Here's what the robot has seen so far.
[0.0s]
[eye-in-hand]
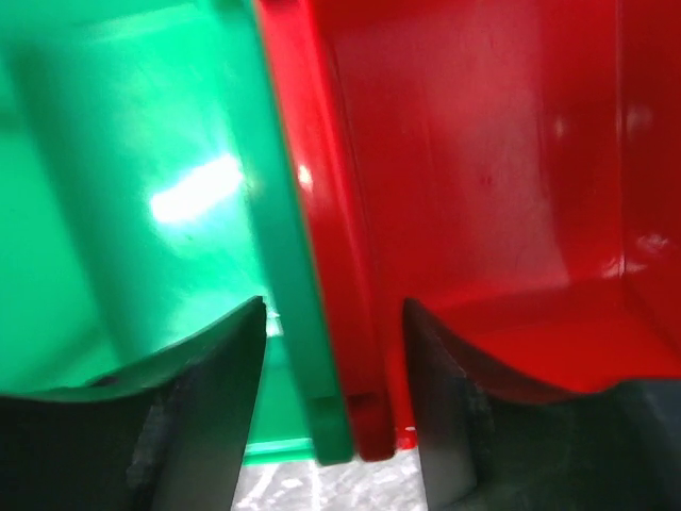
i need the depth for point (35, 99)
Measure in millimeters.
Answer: approx. 151 millimeters
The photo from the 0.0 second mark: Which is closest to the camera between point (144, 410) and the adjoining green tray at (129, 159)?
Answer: point (144, 410)
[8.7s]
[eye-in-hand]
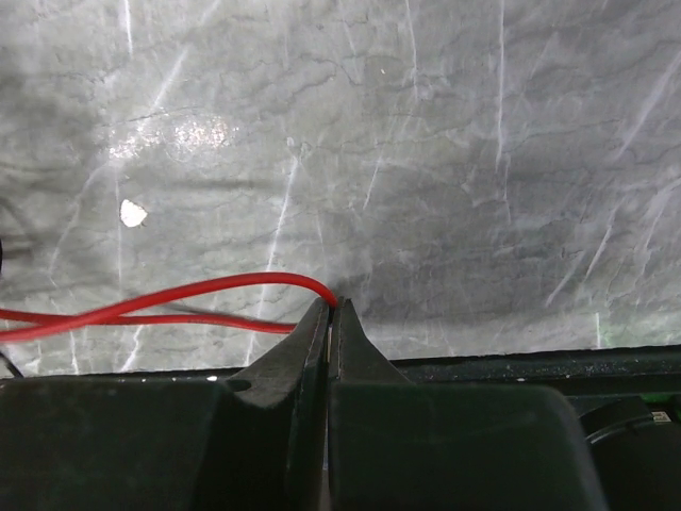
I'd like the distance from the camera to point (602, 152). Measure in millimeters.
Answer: approx. 120 millimeters
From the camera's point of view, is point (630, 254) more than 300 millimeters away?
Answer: nope
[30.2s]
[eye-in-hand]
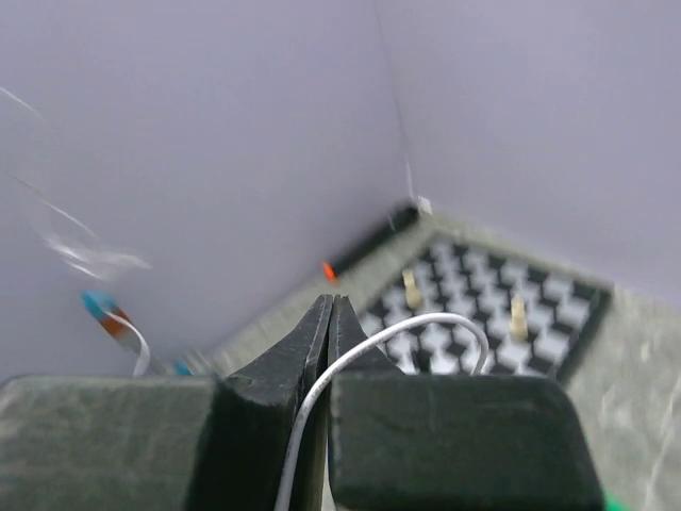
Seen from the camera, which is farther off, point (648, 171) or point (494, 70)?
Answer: point (494, 70)
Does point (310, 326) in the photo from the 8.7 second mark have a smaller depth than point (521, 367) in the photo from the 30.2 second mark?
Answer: yep
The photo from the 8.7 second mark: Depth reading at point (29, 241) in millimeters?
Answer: approx. 143 millimeters
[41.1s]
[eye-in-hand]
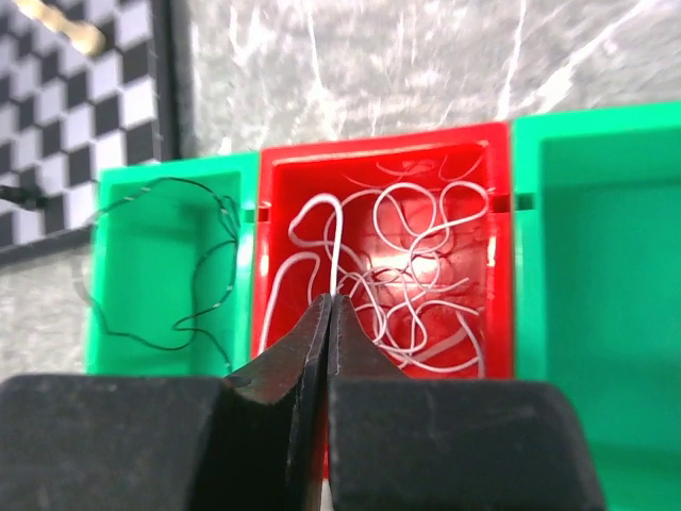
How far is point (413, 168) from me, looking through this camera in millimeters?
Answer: approx. 203 millimeters
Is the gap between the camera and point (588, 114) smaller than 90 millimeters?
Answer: nope
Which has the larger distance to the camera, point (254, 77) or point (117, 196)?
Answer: point (254, 77)
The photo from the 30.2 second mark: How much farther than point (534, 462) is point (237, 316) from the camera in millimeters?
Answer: approx. 776 millimeters
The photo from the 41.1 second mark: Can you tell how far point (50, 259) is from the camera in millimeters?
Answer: approx. 393 millimeters
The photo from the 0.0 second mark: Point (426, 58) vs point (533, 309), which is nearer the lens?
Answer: point (426, 58)
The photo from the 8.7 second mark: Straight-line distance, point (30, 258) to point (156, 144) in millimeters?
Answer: approx. 69 millimeters
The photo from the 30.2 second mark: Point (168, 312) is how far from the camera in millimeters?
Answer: approx. 715 millimeters
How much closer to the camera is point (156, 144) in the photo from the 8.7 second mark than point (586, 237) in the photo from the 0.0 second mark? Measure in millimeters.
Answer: 39 millimeters
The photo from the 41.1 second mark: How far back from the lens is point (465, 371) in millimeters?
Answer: approx. 236 millimeters
